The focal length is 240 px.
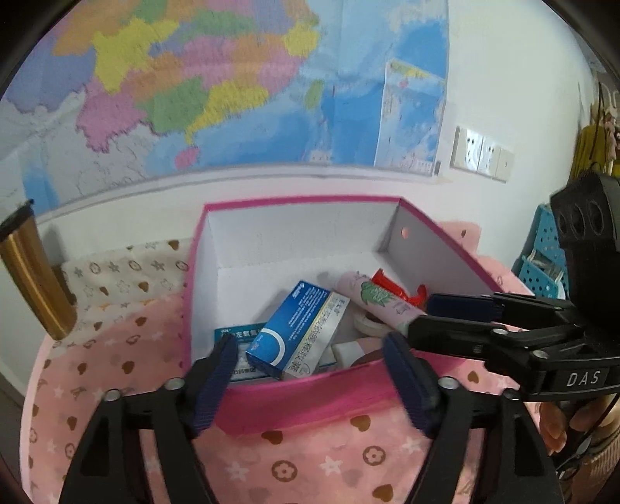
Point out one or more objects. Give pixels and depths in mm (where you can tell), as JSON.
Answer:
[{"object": "pink tube", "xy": [381, 304], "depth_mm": 248}, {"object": "patterned pink cloth", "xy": [116, 372], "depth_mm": 188}, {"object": "blue medicine carton", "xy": [288, 330], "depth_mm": 215}, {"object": "gold tumbler", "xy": [34, 271]}, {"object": "pink box", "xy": [294, 403], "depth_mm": 139}]

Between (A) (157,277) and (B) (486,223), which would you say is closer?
(A) (157,277)

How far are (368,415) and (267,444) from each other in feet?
0.314

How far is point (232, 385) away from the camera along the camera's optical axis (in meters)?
0.192

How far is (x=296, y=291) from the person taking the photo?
25.0 centimetres

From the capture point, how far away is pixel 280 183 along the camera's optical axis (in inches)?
12.71

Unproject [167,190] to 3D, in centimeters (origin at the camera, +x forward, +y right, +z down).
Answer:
(27.6, -20.0, -11.5)

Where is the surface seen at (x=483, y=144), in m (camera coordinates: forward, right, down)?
(0.351, 0.366, -0.270)

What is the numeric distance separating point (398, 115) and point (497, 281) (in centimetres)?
36.9

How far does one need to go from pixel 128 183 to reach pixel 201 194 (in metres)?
0.116

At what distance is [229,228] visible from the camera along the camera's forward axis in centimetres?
30.2

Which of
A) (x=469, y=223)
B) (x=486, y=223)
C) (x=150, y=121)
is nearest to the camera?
(x=150, y=121)

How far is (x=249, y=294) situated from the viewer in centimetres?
30.7

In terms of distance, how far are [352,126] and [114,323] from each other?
1.435 ft

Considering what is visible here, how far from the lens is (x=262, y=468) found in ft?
0.485

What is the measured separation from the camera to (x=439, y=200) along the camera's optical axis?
416mm

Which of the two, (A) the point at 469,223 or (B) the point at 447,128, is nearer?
(B) the point at 447,128

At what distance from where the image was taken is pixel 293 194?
339mm
